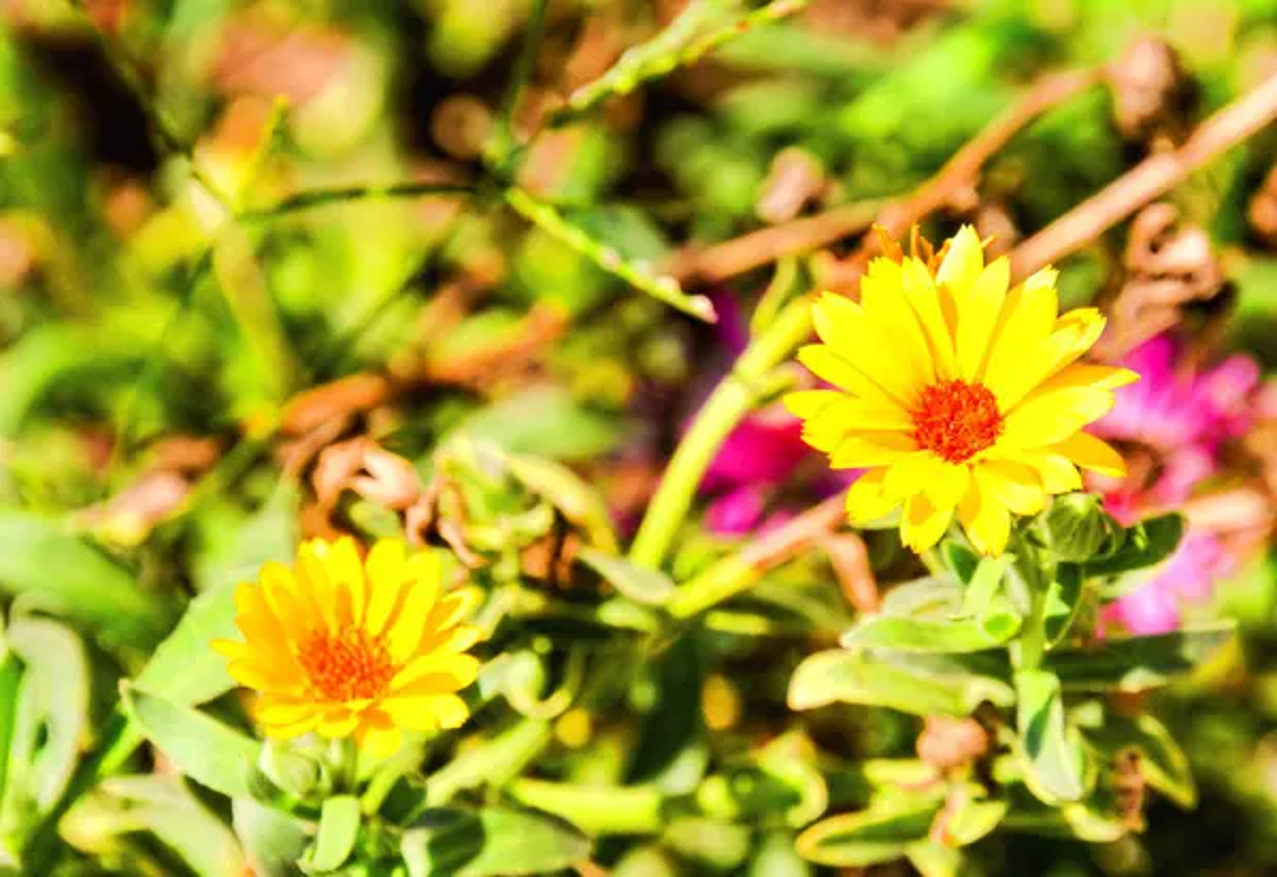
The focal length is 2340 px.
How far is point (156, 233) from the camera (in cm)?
49.1
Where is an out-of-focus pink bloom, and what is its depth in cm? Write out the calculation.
Position in the image: (1182, 465)
Opposite edges: (1156, 633), (1182, 345)
Apparent span = sqrt((1182 - 1156)**2 + (633 - 345)**2) = 289 px
Real span ~ 5.4 cm
Distance from the camera = focal length * real span / apparent span = 2340 * 5.4 / 289 = 43.7 cm
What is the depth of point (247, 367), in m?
0.469
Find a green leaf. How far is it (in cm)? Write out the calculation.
Position in the image: (218, 609)
Opposite edges: (167, 699), (290, 486)
Apparent span = sqrt((290 - 167)**2 + (699 - 486)**2) = 246 px
Real span ~ 3.7 cm
Distance from the camera = focal length * real span / apparent span = 2340 * 3.7 / 246 = 35.2 cm
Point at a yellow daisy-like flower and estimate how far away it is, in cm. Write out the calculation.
Position in the image: (956, 392)
Opposite edges: (803, 350), (1118, 456)
Apparent span = sqrt((1118 - 803)**2 + (456 - 350)**2) = 332 px
Real span ~ 4.2 cm
Distance from the camera = focal length * real span / apparent span = 2340 * 4.2 / 332 = 29.6 cm
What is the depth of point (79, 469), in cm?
45.7
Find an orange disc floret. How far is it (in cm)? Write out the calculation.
Position in the image: (347, 665)
Opposite edges: (299, 658), (394, 671)
Apparent span = sqrt((394 - 299)**2 + (671 - 658)**2) = 96 px
Real span ~ 1.3 cm
Distance from the camera = focal length * real span / apparent span = 2340 * 1.3 / 96 = 31.7 cm
